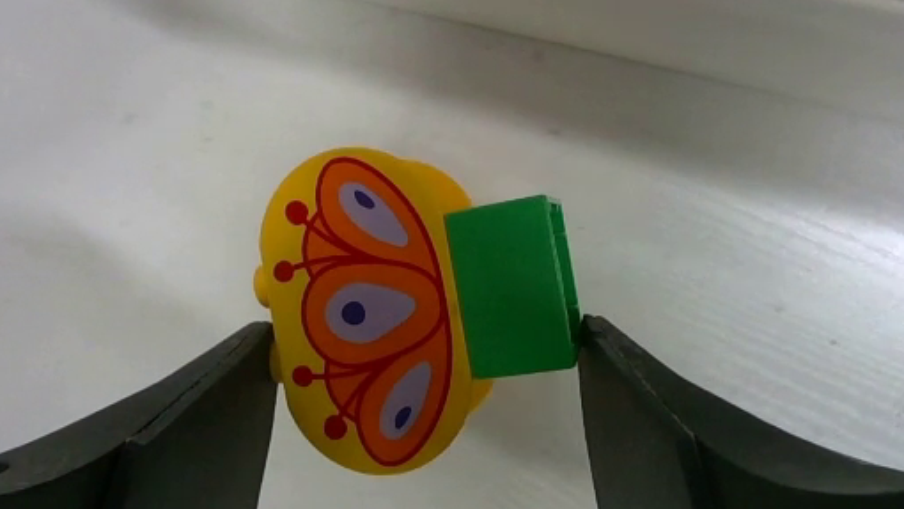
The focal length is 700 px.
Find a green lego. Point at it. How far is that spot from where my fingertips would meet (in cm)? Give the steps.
Where the fingertips would meet: at (429, 337), depth: about 14.9 cm
Green lego: at (511, 259), depth: about 12.7 cm
Ahead = object depth - fingertip depth = 12.7 - 14.9 = -2.2 cm
Right of the fingertips: about 1.6 cm
Down from the fingertips: about -1.7 cm
Total distance = sqrt(ahead^2 + right^2 + down^2) = sqrt((-2.2)^2 + 1.6^2 + (-1.7)^2) = 3.2 cm
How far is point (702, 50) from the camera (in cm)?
13.9
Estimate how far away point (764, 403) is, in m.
0.163
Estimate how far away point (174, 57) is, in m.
0.213
